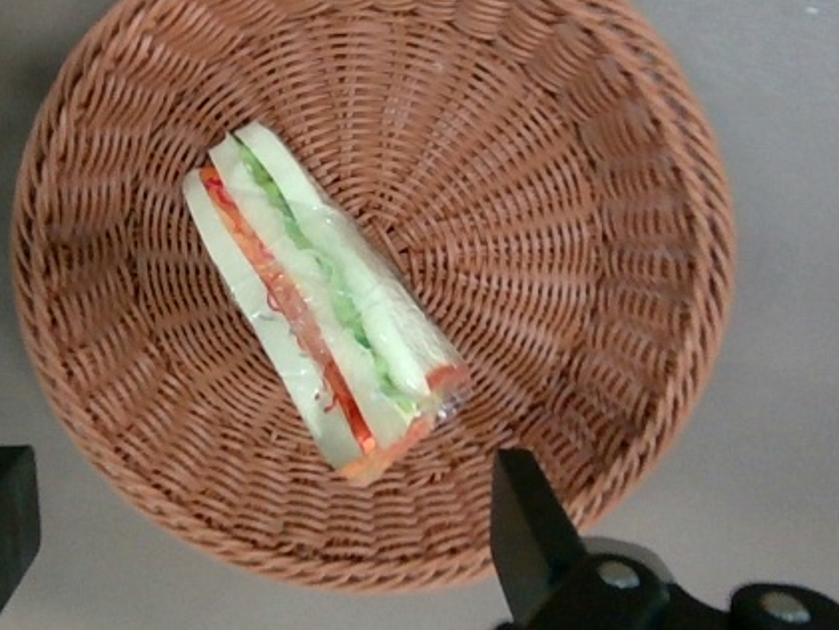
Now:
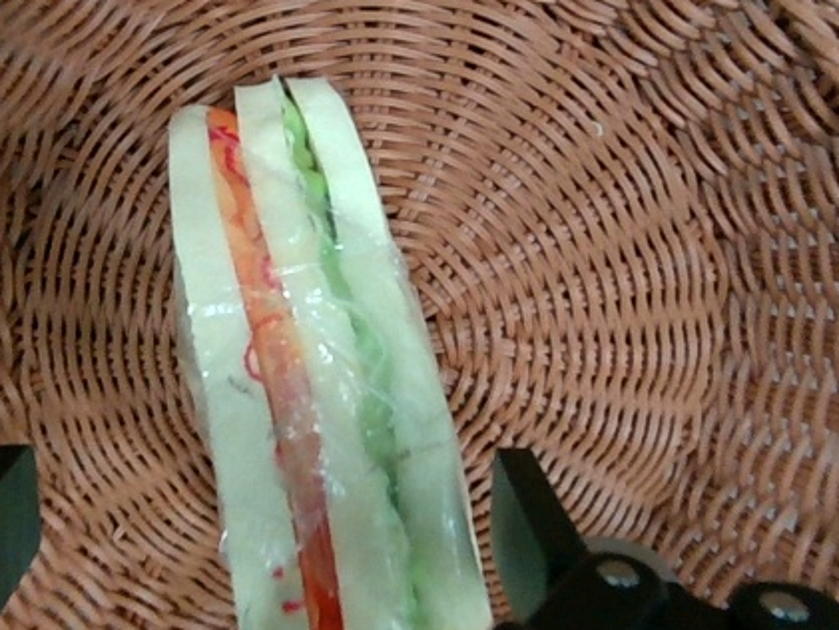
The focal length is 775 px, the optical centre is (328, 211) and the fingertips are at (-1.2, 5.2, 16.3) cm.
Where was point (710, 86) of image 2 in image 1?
[564, 68]
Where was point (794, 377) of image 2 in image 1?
[642, 249]
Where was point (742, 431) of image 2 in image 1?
[621, 288]
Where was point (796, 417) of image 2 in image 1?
[646, 273]
